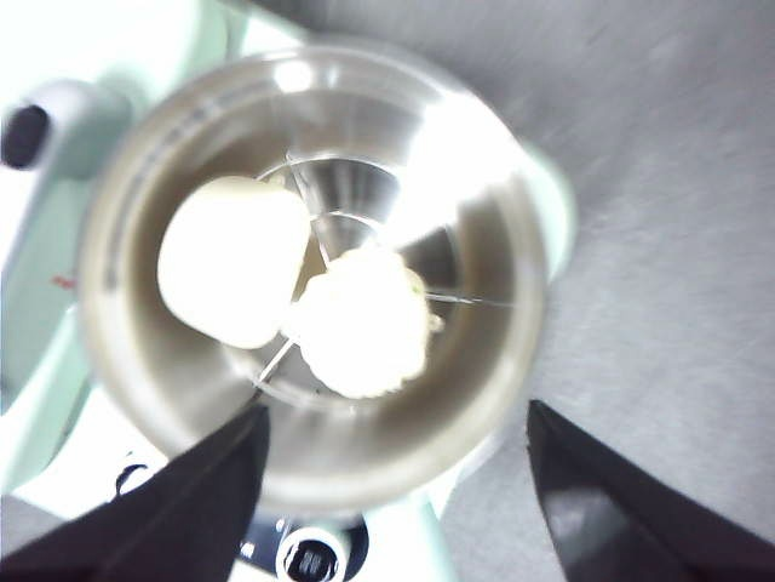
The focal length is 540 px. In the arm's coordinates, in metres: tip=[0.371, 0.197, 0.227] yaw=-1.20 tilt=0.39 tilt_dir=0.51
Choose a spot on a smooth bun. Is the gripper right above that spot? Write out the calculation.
Smooth bun: pixel (231, 260)
Where the gripper would land: (409, 372)
Error right in the image ≈ -0.061 m
Error up in the image ≈ 0.040 m
Image right, in the arm's axes = (cos(yaw), sin(yaw)) = (cos(-1.20), sin(-1.20)) = (0.362, -0.932)
Image up, in the arm's axes = (-sin(yaw), cos(yaw)) = (0.932, 0.362)
Move = error right · image right + error up · image up = -0.061 · (0.362, -0.932) + 0.040 · (0.932, 0.362) = (0.015, 0.071) m
Goal = tip + move = (0.371, 0.197) + (0.015, 0.071) = (0.386, 0.268) m
Length of the move = √(0.015² + 0.071²) = 0.073 m
Lined up (within 0.02 m)? 0.073 ≥ 0.02, so no
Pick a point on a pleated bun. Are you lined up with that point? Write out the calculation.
Pleated bun: pixel (360, 319)
Where the gripper would land: (409, 372)
Error right in the image ≈ -0.018 m
Error up in the image ≈ 0.020 m
Image right, in the arm's axes = (cos(yaw), sin(yaw)) = (cos(-1.20), sin(-1.20)) = (0.362, -0.932)
Image up, in the arm's axes = (-sin(yaw), cos(yaw)) = (0.932, 0.362)
Move = error right · image right + error up · image up = -0.018 · (0.362, -0.932) + 0.020 · (0.932, 0.362) = (0.012, 0.024) m
Goal = tip + move = (0.371, 0.197) + (0.012, 0.024) = (0.383, 0.221) m
Length of the move = √(0.012² + 0.024²) = 0.027 m
Lined up (within 0.02 m)? 0.027 ≥ 0.02, so no
